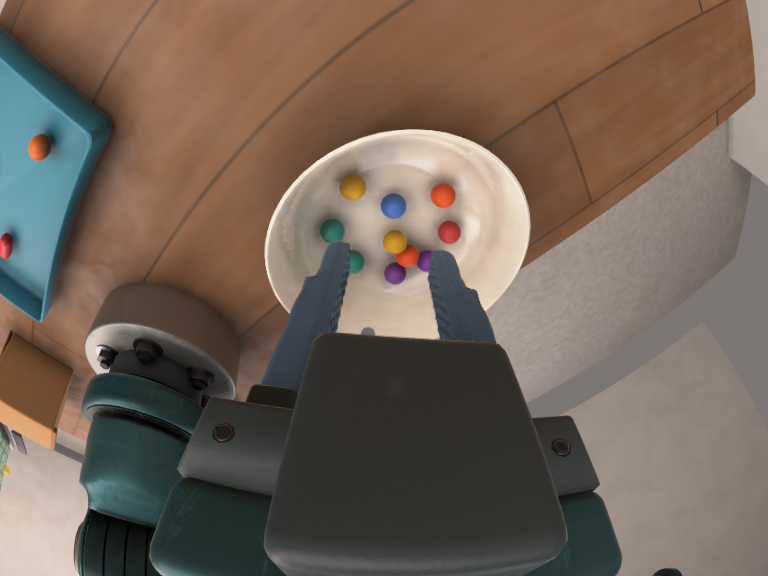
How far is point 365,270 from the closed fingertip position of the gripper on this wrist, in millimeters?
71

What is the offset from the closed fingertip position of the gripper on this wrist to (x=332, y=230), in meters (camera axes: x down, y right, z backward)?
(-0.021, -0.034, -0.027)

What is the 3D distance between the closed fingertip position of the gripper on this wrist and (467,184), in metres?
0.073

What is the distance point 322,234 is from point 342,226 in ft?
0.043

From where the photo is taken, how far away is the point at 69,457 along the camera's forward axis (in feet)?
8.429

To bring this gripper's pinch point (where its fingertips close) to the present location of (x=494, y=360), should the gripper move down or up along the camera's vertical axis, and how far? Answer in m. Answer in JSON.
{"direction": "down", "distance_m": 0.025}

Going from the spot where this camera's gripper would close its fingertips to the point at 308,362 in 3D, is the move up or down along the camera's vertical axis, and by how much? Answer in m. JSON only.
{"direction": "down", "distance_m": 0.024}

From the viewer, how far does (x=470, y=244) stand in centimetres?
22.4

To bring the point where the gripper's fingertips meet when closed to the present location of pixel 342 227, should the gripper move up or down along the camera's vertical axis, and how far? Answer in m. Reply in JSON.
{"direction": "up", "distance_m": 0.023}

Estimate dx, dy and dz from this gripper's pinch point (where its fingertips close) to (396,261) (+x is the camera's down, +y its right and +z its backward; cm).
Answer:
(-0.5, 0.6, -6.9)

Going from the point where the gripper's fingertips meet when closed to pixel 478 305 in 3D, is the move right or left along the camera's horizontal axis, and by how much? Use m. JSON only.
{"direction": "right", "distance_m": 0.032}

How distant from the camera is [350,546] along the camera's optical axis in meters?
0.023

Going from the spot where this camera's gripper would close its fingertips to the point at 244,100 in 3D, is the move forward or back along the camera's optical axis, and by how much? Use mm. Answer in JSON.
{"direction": "back", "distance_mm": 18}

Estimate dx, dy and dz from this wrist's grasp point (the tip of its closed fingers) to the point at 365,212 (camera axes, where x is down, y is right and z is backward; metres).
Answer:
(-0.034, -0.015, -0.038)

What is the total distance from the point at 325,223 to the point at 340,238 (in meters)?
0.013

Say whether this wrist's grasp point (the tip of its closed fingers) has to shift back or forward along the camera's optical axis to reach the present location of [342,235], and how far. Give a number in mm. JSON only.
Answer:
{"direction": "forward", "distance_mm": 32}

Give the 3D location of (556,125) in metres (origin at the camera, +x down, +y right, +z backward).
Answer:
(-0.108, 0.115, -0.183)

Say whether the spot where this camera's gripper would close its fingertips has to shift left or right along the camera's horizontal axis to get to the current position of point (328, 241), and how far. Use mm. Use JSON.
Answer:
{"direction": "left", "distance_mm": 37}

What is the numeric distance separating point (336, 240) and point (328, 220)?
0.043 ft

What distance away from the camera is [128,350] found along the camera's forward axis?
0.671 feet
